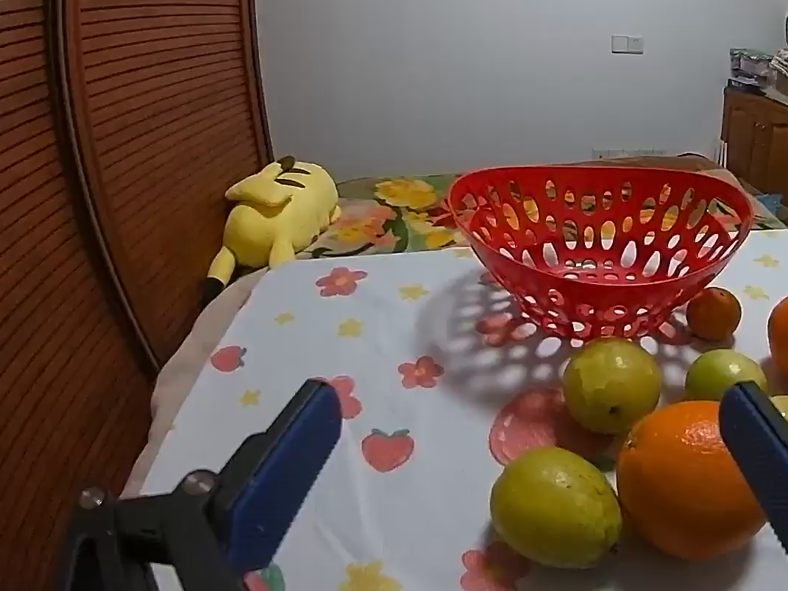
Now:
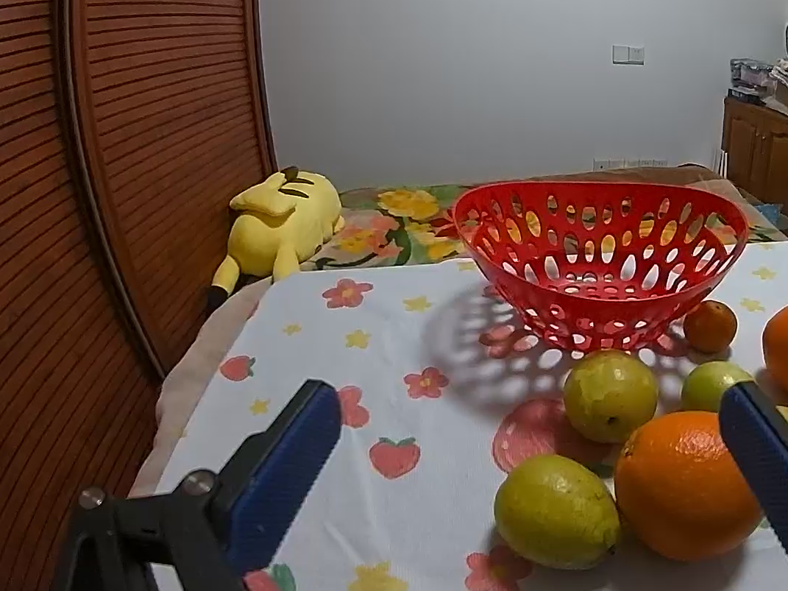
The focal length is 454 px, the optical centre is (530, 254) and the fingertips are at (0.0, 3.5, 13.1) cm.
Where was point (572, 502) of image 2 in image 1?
[572, 497]
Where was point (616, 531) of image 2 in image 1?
[618, 528]
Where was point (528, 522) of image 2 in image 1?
[527, 518]
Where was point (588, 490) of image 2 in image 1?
[590, 485]
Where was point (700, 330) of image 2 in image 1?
[703, 318]
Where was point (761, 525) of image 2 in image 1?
[766, 523]
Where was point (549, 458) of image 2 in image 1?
[548, 451]
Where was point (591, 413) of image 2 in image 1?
[592, 403]
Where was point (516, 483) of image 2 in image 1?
[513, 477]
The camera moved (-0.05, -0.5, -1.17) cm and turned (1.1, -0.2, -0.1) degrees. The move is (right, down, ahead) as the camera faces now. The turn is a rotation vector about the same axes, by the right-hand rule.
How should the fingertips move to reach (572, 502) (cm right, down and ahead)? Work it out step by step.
Match in image 1: (572, 497)
Lens distortion: too large to triangulate
Depth by eye ≈ 19.0 cm
Right of the camera ≈ 1.9 cm
Down from the camera ≈ 11.7 cm
Offset = (right, down, depth) - fingertips = (1.9, 11.7, 19.0) - (0.0, 3.5, 13.1) = (1.9, 8.2, 5.9) cm
Between the fingers? no
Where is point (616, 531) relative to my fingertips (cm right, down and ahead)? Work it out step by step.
Match in image 1: (618, 528)
Lens distortion: too large to triangulate
Depth by eye ≈ 18.8 cm
Right of the camera ≈ 4.2 cm
Down from the camera ≈ 13.5 cm
Offset = (right, down, depth) - fingertips = (4.2, 13.5, 18.8) - (0.0, 3.5, 13.1) = (4.2, 10.0, 5.7) cm
Between the fingers? no
